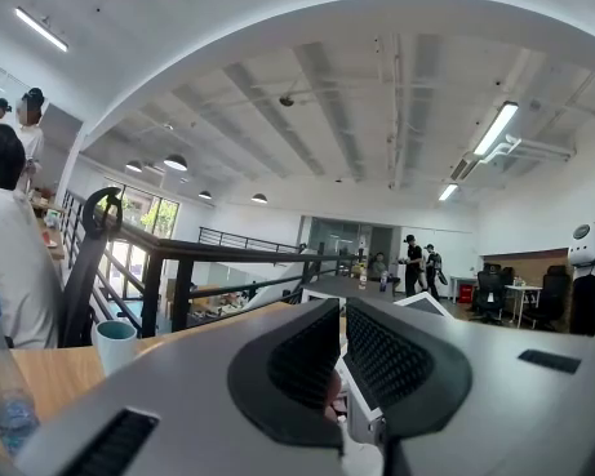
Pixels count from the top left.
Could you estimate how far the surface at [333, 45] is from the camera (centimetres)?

171.8 cm

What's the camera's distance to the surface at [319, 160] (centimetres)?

540.5 cm

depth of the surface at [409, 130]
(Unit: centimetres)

281.3 cm

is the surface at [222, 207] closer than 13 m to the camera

yes

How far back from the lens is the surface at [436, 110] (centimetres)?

209.0 cm

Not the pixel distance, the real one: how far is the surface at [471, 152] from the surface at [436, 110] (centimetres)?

88.5 cm

